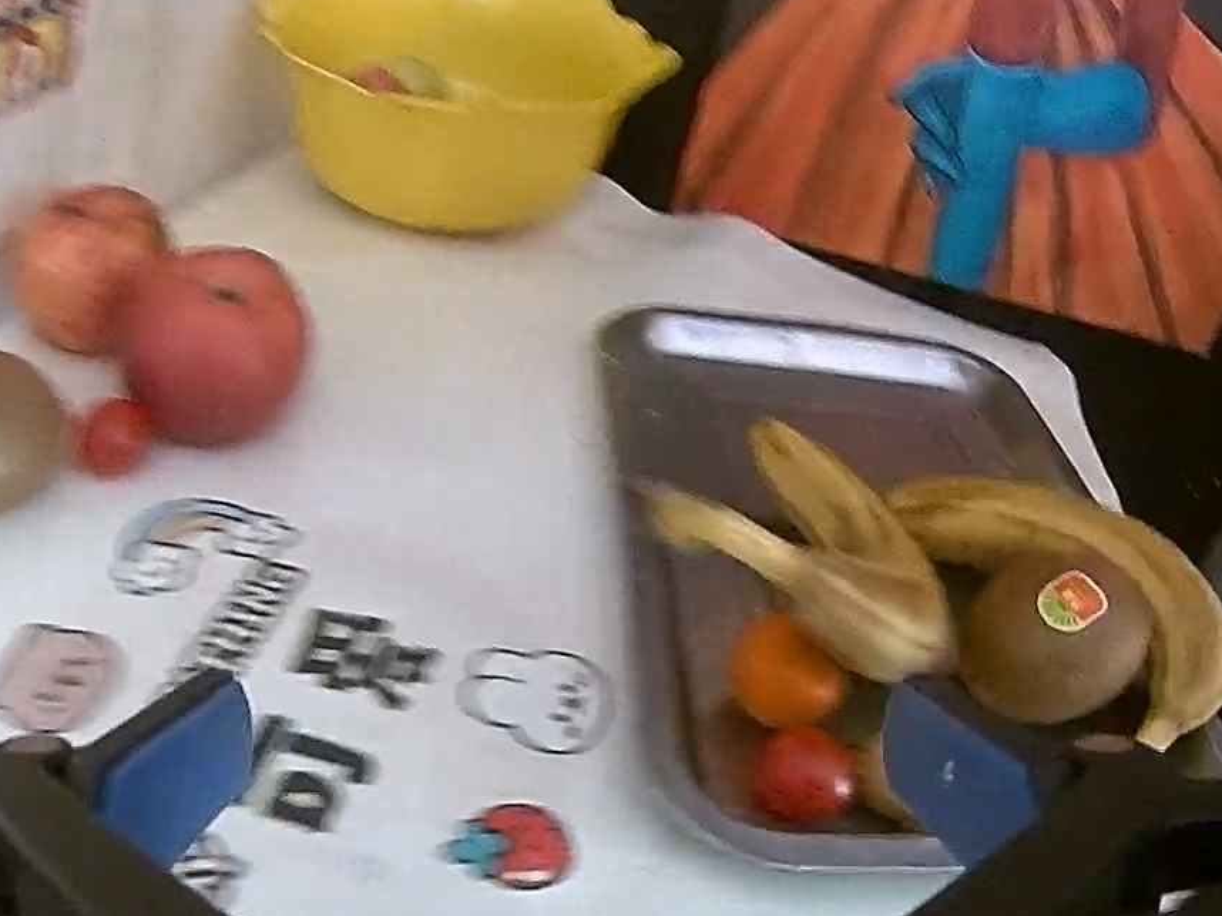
The real width of the sticker seen at (541,697) is roughly 0.044 m.
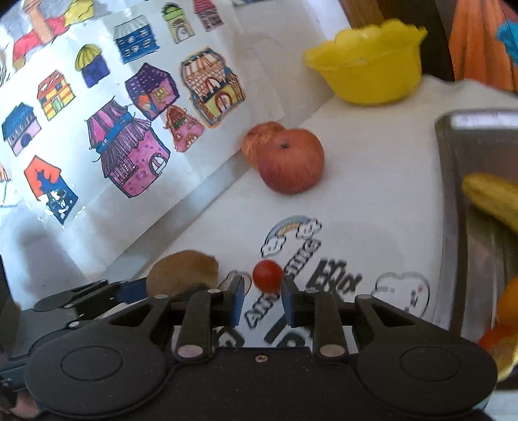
The real width of the redder apple seen at (292,160) is roughly 0.068 m.
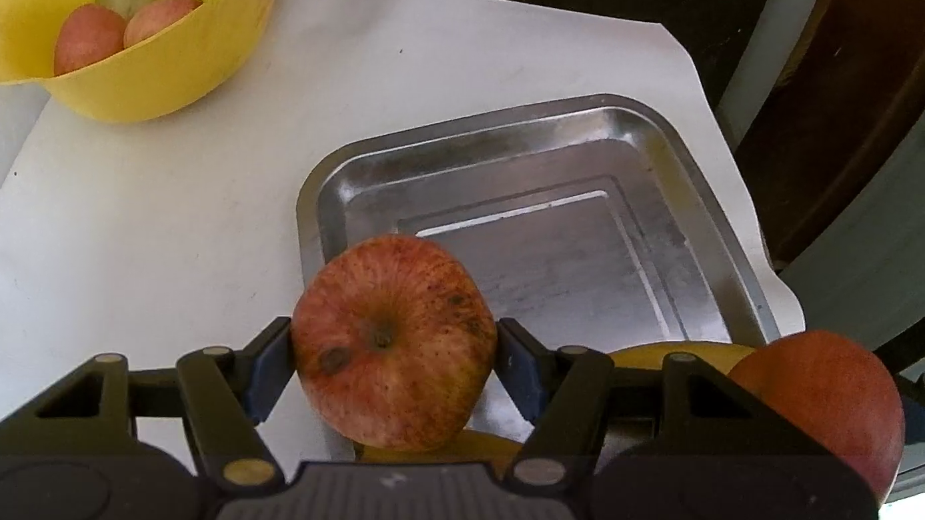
The real width of the streaked red apple seen at (393,328) is roughly 0.055 m.
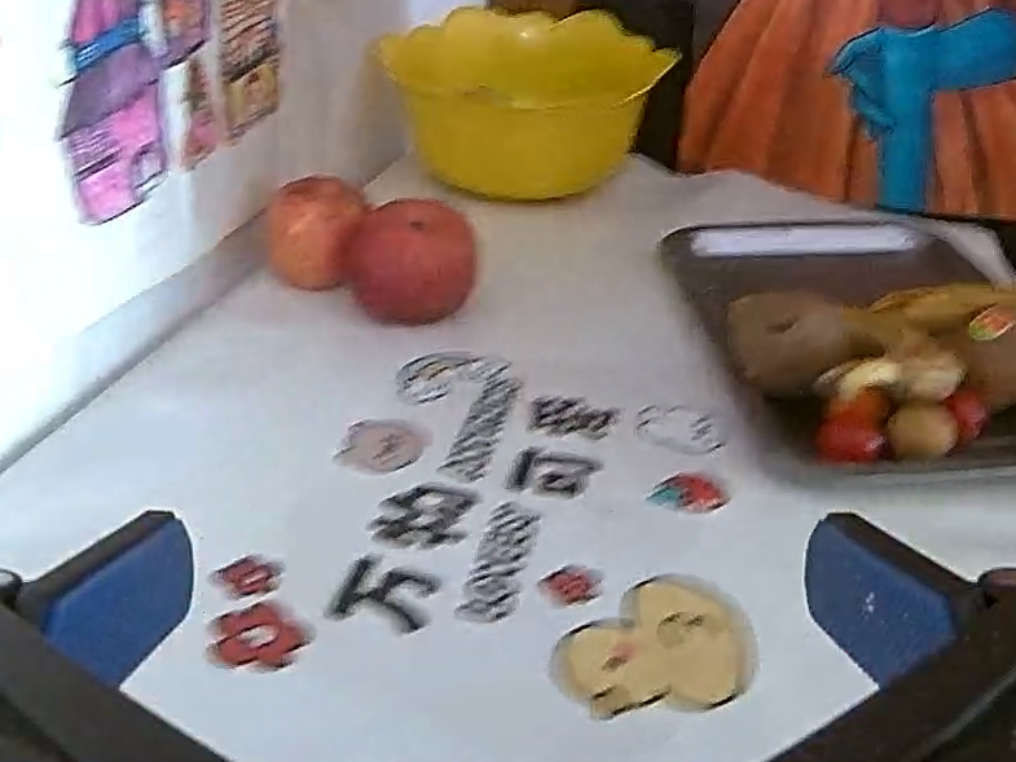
The real width of the blotchy orange-red apple seen at (410,251) is roughly 0.067 m.
